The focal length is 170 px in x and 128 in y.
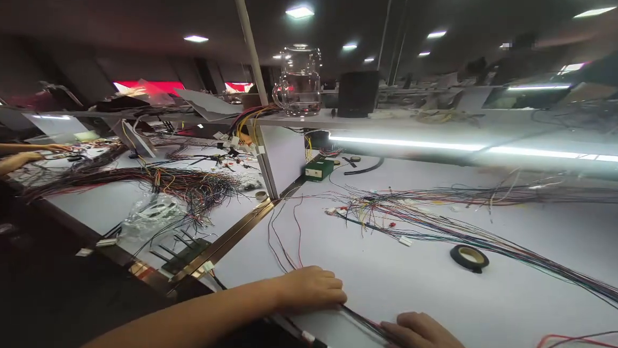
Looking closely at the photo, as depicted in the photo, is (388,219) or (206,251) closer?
(206,251)

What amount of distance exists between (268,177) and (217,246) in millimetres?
279

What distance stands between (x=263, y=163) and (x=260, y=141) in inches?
3.57

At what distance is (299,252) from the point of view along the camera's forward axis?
412 millimetres

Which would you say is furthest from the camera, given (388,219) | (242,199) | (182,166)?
(182,166)

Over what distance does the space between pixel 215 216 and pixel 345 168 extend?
582mm

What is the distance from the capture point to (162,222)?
18.68 inches

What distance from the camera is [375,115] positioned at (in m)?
0.35

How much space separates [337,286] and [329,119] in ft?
1.43

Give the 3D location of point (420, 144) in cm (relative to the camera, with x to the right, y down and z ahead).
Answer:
(20.5, -7.3, 31.2)

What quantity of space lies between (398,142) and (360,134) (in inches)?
3.01

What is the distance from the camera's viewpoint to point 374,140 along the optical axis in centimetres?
34.7

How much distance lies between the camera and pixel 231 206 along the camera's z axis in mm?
585

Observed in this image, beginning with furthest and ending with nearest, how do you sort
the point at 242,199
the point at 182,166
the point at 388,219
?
the point at 182,166
the point at 242,199
the point at 388,219

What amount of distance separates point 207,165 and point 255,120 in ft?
2.13

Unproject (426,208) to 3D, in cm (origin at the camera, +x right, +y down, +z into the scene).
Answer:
(36.6, 14.3, 53.3)

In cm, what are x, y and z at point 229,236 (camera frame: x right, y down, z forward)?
(-21.9, 22.8, 46.5)

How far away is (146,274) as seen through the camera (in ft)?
1.23

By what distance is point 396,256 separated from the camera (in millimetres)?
406

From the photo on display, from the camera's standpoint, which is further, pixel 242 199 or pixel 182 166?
pixel 182 166

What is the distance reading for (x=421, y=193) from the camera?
603mm

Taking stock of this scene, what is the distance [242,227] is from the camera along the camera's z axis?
0.49 metres
